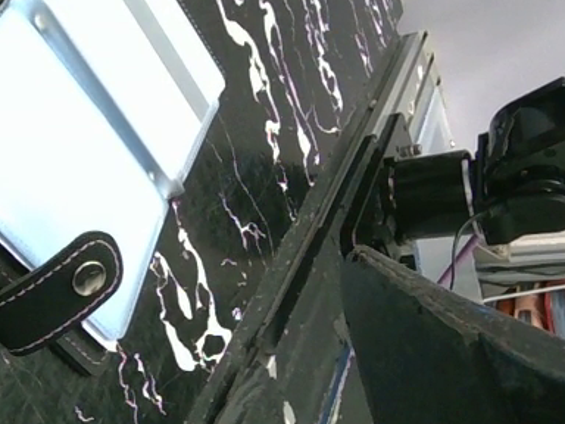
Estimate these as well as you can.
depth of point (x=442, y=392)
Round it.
10 centimetres
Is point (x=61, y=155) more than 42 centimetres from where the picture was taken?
No
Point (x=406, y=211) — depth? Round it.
49 centimetres
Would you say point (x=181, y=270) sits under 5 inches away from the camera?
No
